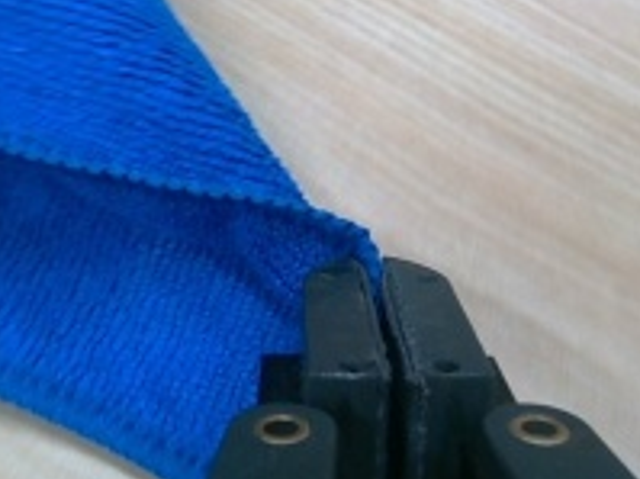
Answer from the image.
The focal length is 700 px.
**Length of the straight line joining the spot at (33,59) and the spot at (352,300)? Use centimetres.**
8.2 centimetres

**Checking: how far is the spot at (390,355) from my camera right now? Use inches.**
3.4 inches

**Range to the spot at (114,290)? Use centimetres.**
10.7 centimetres

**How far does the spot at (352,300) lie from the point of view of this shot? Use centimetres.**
9.1 centimetres

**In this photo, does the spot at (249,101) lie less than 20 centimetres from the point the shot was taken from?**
yes

